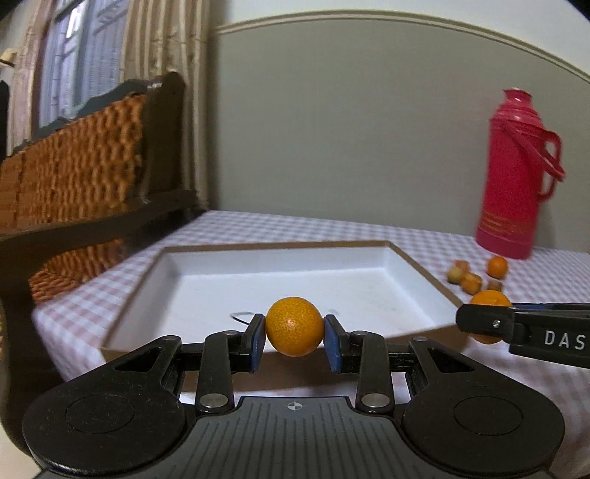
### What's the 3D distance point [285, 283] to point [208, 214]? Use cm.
42.7 cm

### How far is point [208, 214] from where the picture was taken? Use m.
0.704 m

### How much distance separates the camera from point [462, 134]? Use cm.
52.4 cm

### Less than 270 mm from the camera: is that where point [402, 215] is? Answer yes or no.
no

